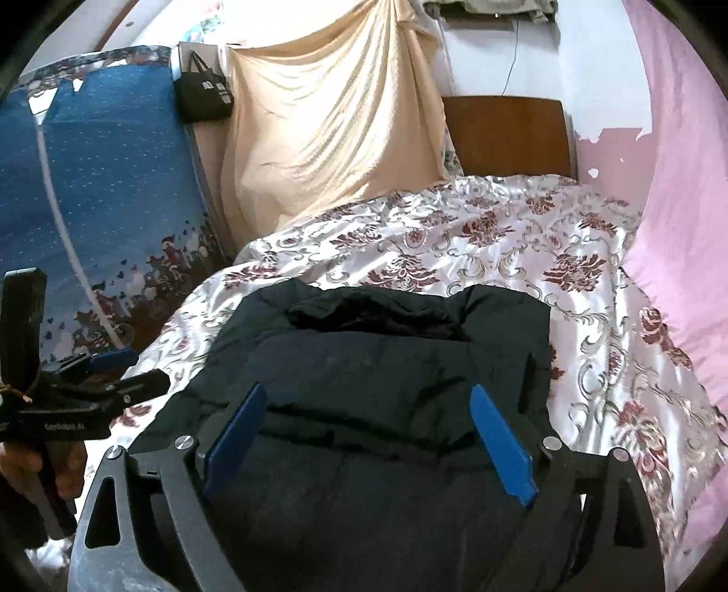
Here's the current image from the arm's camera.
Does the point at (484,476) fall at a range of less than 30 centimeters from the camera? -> yep
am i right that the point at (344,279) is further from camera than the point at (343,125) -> nope
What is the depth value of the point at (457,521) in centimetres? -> Looks like 17.3 centimeters.
